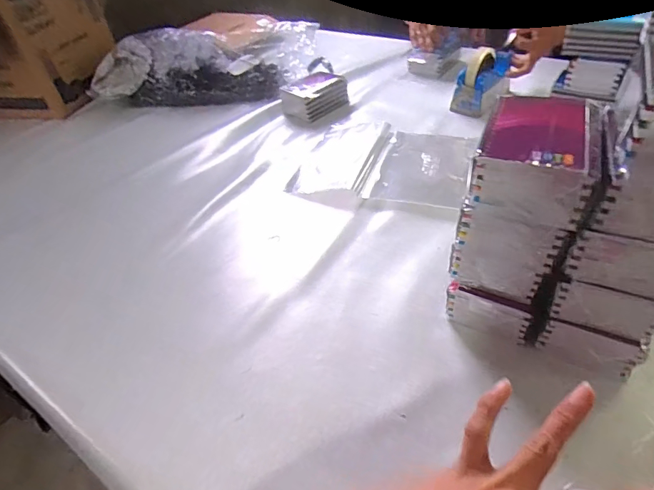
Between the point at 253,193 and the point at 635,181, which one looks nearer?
the point at 635,181

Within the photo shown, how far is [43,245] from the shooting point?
875 mm

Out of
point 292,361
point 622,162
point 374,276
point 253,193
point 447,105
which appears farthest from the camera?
point 447,105

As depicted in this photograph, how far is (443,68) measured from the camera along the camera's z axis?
98.4cm

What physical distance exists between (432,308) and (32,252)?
825 millimetres

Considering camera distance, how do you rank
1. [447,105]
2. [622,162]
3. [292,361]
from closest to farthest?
[622,162] < [292,361] < [447,105]

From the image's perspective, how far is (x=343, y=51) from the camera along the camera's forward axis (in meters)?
1.166

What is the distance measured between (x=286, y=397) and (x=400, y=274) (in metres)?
0.233

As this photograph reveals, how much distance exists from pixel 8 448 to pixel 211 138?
113.9cm

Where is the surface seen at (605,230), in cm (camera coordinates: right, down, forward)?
(23.0, -1.2, 32.8)

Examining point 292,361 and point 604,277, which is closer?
point 604,277

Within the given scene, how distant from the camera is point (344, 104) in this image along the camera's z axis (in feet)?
3.055

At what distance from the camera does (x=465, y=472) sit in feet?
0.756

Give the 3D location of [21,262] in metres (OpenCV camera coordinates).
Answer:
(-0.613, 0.037, 0.843)

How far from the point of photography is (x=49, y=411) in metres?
0.462

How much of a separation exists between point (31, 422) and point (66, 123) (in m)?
0.914

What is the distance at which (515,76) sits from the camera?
0.875 meters

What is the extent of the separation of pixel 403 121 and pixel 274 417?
0.679m

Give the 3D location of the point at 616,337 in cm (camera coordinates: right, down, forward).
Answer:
(28.1, 9.0, 38.2)

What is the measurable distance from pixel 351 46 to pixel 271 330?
0.999 m

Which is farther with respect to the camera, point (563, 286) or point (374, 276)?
point (374, 276)

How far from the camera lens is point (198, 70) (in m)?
0.961

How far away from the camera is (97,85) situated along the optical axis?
3.190 ft
